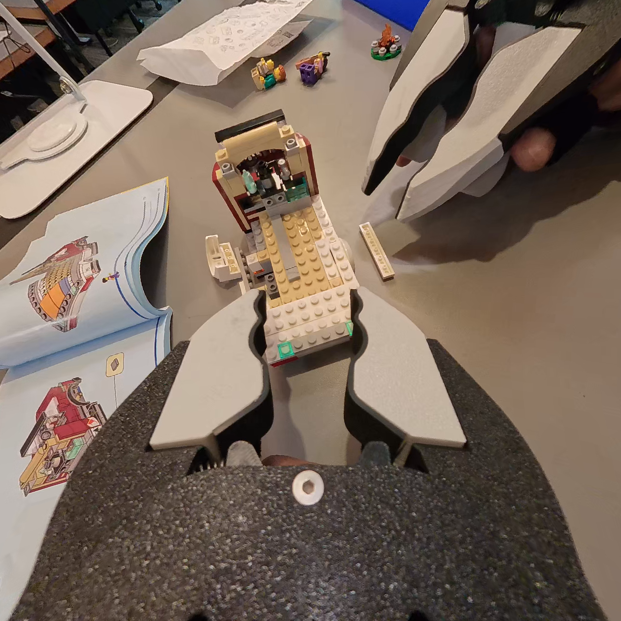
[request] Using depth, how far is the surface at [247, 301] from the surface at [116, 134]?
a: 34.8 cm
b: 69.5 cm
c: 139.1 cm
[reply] a
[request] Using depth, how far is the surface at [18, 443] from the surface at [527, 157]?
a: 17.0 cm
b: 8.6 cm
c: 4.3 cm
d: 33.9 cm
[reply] d
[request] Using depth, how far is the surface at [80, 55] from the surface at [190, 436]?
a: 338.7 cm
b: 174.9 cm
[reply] b
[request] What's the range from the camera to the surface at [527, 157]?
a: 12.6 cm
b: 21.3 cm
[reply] a
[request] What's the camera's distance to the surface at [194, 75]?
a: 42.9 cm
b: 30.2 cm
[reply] b
